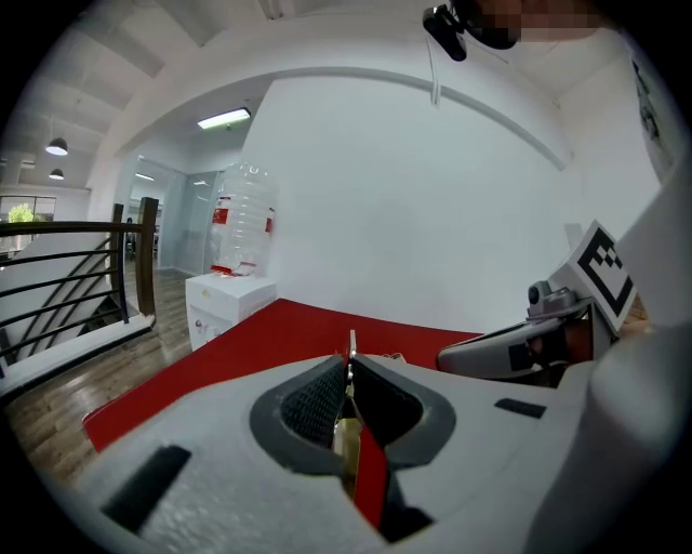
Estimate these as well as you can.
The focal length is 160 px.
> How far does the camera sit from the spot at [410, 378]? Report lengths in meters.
0.071
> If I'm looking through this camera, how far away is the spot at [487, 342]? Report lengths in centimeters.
9.8
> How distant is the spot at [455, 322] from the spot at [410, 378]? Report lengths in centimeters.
86.7
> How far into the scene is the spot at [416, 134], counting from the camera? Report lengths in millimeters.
644
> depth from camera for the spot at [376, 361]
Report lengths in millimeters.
99
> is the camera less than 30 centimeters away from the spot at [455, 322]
No.
